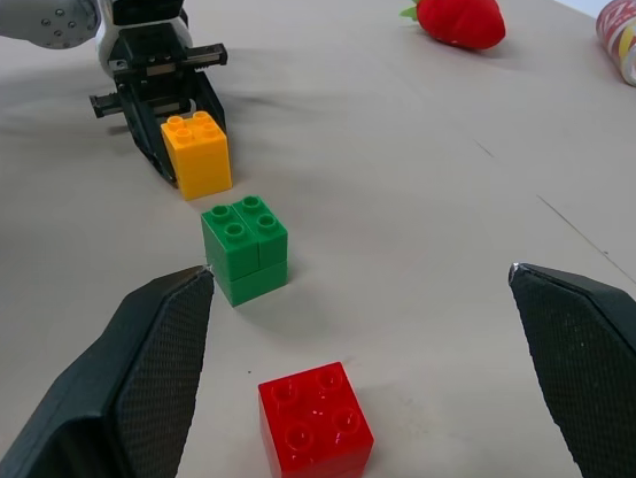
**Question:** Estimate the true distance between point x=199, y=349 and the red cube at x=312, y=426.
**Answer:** 7.0cm.

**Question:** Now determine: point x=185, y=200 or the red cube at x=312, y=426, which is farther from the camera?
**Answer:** Point x=185, y=200.

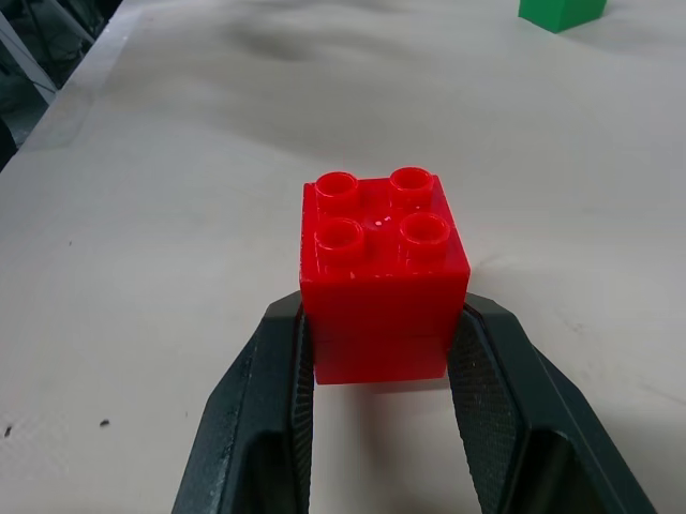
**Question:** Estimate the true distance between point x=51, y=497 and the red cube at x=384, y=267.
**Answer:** 9.5cm.

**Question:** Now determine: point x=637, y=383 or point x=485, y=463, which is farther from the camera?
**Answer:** Point x=637, y=383.

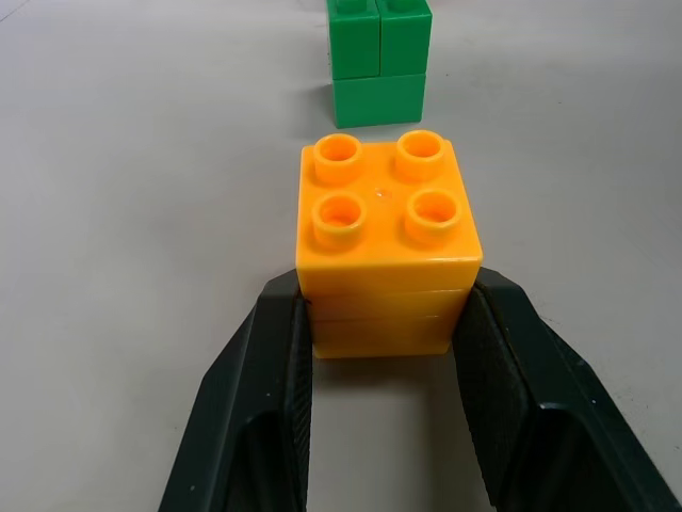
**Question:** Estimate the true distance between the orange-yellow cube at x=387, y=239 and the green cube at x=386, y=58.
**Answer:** 9.1cm.

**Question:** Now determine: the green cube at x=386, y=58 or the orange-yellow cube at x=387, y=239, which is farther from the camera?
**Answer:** The green cube.

